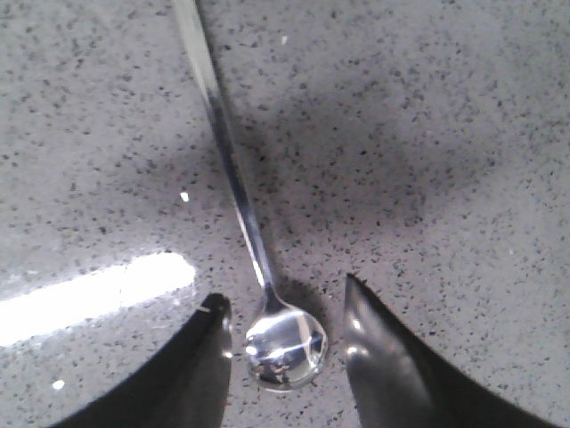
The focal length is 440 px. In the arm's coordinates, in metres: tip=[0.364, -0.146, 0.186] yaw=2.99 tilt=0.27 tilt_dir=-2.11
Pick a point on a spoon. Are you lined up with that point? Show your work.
Spoon: pixel (268, 304)
Where the gripper would land: (273, 258)
Gap right in the image ≈ -0.003 m
Gap up in the image ≈ -0.020 m
Image right, in the arm's axes = (cos(yaw), sin(yaw)) = (cos(2.99), sin(2.99)) = (-0.989, 0.151)
Image up, in the arm's axes = (-sin(yaw), cos(yaw)) = (-0.151, -0.989)
Move = gap right · image right + gap up · image up = -0.003 · (-0.989, 0.151) + (-0.020) · (-0.151, -0.989) = (0.006, 0.019) m
New position = tip + move = (0.364, -0.146) + (0.006, 0.019) = (0.370, -0.127) m
Distance to move = √(0.006² + 0.019²) = 0.01992 m
Lined up (within 0.02 m)? 0.01992 < 0.02, so yes
